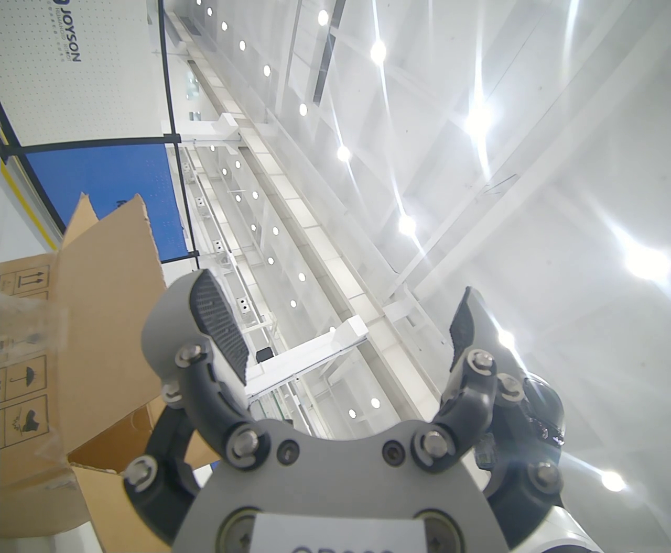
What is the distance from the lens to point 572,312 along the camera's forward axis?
2.286 m

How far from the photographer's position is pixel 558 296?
7.704ft

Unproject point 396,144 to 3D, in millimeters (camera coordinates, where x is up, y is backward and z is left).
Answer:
(1720, -3234, -701)

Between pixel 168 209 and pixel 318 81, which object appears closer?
pixel 168 209

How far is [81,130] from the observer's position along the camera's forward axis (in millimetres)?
1600

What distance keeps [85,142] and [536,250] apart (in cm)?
386.2

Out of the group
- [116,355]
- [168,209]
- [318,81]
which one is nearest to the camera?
[116,355]

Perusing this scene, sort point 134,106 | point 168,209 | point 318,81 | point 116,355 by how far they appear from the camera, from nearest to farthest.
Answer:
point 116,355 < point 134,106 < point 168,209 < point 318,81

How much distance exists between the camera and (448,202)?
2982 millimetres

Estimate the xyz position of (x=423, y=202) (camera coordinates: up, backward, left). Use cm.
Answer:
(95.9, -324.9, -106.2)

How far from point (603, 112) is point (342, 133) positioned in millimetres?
3135

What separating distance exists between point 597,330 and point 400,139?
115.91 inches

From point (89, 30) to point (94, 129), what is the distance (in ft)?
2.005

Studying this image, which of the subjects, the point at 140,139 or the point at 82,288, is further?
the point at 140,139

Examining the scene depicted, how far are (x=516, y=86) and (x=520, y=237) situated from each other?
137.8 centimetres

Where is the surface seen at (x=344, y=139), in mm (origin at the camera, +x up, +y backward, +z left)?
(2170, -3922, -33)

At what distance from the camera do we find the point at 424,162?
9.927 ft

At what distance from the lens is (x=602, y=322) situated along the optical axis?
210.0cm

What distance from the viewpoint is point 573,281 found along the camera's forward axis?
7.245ft

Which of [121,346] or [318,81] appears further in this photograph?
[318,81]

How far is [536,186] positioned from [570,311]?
1.242m

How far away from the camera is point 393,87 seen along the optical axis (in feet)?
9.724

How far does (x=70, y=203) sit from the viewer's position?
1.883m
